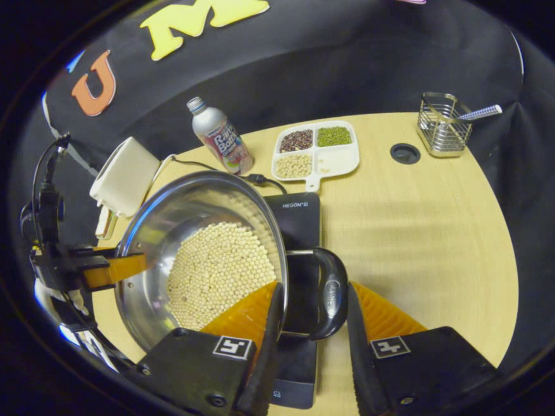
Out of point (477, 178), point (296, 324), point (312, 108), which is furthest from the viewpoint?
point (312, 108)

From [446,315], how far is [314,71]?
56.0cm

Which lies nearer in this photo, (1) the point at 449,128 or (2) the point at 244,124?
(1) the point at 449,128

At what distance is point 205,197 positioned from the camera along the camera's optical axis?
0.24 metres

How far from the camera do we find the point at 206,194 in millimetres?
231

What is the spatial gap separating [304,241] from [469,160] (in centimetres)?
31.8

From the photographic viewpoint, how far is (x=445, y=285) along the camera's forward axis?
157 mm

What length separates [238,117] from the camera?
1.696ft

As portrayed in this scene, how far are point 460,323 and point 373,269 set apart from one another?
5.81 inches

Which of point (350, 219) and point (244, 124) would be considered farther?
point (244, 124)

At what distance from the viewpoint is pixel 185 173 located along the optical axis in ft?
1.66

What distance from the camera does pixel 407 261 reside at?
0.20 metres

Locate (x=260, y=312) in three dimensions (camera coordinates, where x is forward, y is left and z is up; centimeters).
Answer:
(10.5, 1.3, -6.9)

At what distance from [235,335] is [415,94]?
59.4 centimetres

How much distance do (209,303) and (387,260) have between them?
0.22 meters

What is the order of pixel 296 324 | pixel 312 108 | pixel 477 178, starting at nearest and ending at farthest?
pixel 296 324, pixel 477 178, pixel 312 108

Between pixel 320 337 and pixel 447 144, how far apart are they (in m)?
0.33

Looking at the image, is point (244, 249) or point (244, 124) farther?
point (244, 124)

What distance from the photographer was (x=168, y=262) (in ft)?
0.86

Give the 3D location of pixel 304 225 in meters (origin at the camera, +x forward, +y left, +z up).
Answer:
(0.229, -0.031, -0.022)

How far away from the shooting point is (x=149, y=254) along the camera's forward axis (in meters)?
0.25

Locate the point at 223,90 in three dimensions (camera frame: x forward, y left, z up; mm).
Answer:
(430, 156, 342)

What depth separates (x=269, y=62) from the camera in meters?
0.35
